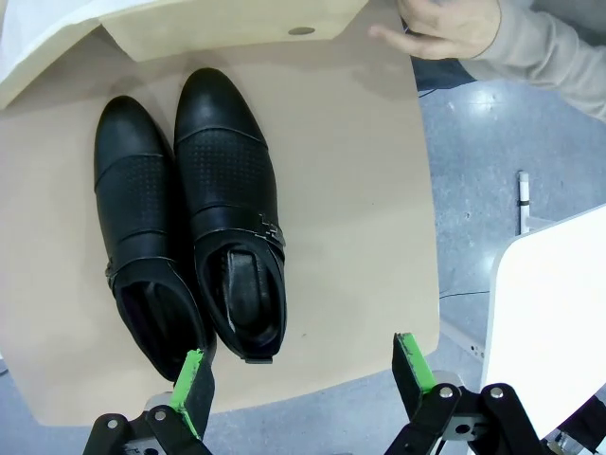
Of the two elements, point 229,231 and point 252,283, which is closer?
point 229,231

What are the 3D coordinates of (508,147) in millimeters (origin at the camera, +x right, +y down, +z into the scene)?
(995, -428, 1401)

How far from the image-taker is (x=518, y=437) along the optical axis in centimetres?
6.5

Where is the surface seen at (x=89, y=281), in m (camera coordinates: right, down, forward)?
(-0.235, 0.049, 0.330)

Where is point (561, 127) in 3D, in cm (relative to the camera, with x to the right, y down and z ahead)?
(145.7, -61.0, 145.7)

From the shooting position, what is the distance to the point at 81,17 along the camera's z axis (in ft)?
0.573

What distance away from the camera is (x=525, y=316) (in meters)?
0.468

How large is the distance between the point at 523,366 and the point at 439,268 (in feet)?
3.211

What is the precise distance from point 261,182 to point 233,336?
0.136m

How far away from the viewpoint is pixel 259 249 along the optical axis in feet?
0.870

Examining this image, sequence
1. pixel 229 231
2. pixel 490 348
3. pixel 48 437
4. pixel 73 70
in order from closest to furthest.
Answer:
pixel 229 231 → pixel 73 70 → pixel 490 348 → pixel 48 437

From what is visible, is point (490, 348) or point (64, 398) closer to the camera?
point (64, 398)

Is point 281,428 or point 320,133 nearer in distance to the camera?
point 320,133

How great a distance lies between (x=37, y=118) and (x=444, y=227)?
1.458m

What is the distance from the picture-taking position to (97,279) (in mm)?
331

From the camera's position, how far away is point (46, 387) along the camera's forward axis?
0.340 m

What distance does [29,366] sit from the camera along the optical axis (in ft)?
1.083

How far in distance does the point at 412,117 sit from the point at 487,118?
1287 mm

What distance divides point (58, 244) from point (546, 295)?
2.328ft

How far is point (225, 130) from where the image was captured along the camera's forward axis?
0.287 m

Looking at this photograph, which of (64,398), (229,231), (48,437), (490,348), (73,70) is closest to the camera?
(229,231)

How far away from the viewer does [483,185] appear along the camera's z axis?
1.410m

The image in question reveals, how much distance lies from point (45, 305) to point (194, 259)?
0.238 metres
